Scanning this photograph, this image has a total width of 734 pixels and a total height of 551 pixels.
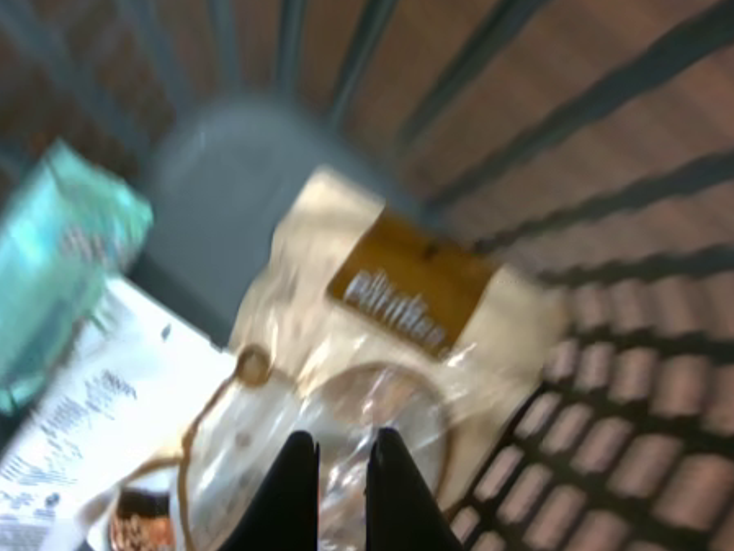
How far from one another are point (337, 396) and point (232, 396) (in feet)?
0.184

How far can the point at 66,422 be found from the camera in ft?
0.810

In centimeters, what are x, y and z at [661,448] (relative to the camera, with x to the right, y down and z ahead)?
(10.6, 6.3, 19.7)

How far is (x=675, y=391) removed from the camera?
20.2cm

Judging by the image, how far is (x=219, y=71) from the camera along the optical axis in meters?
0.262

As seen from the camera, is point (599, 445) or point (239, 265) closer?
point (599, 445)

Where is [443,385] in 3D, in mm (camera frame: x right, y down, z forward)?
(42, 60, 295)

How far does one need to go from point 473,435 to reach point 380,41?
0.658ft

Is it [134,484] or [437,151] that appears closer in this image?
[437,151]

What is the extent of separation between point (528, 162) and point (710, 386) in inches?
3.95

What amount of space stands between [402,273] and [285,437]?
0.359 feet

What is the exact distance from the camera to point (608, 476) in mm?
209

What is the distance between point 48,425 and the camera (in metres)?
0.244

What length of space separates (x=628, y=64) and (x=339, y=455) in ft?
0.740

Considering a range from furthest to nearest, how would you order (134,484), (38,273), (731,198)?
(134,484)
(38,273)
(731,198)

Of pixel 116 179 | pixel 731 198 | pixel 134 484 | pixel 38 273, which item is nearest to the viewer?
pixel 731 198

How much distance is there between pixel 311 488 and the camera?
75mm

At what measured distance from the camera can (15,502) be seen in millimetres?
242

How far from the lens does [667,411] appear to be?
0.203 m

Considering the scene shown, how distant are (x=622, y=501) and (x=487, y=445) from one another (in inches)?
3.55

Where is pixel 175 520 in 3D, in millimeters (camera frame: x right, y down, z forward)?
(-101, 129, 274)

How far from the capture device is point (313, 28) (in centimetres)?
21.7

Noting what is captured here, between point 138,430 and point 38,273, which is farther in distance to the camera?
point 138,430
